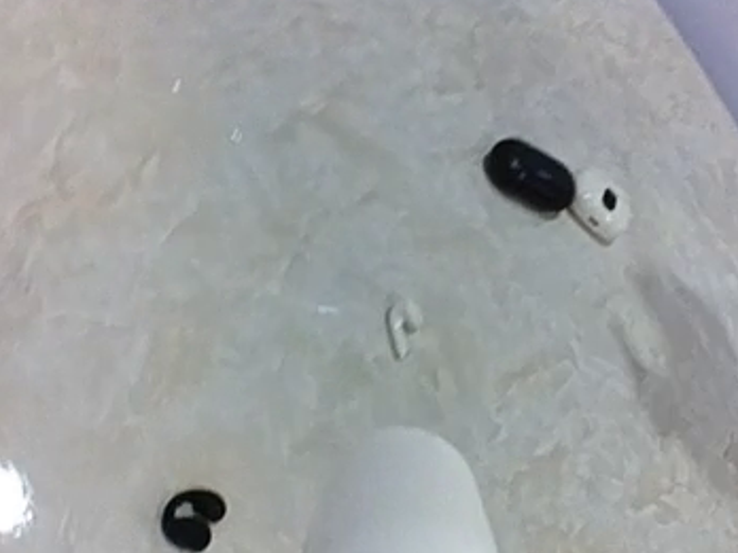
- Point (480, 164) is how far from point (643, 176)?
(A) 19.0 centimetres (B) 10.9 centimetres
- A
- In this image, is point (480, 164) over 20 centimetres away from the camera?
(A) Yes (B) No
- A
- How far off is point (643, 176) from whoever took this picture?
(A) 56.9 centimetres (B) 116.5 centimetres (C) 238.6 centimetres
- A
- How far back from the lens is point (162, 263)?
(A) 32.0 centimetres (B) 66.9 centimetres
- A
- i need the depth for point (73, 232)
(A) 17.2 centimetres (B) 94.7 centimetres (C) 30.3 centimetres (D) 53.6 centimetres
- C
